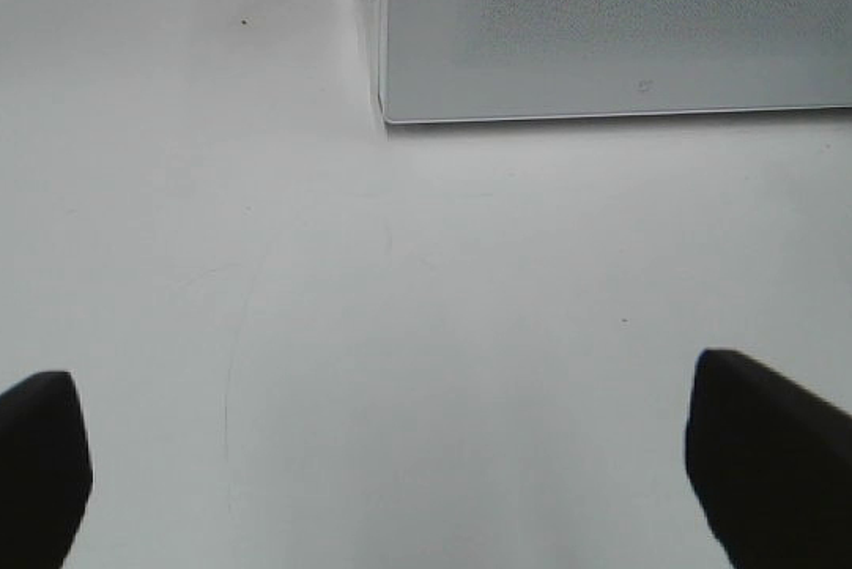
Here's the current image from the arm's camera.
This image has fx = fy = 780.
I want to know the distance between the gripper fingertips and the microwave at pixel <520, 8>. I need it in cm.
Around 41.0cm.
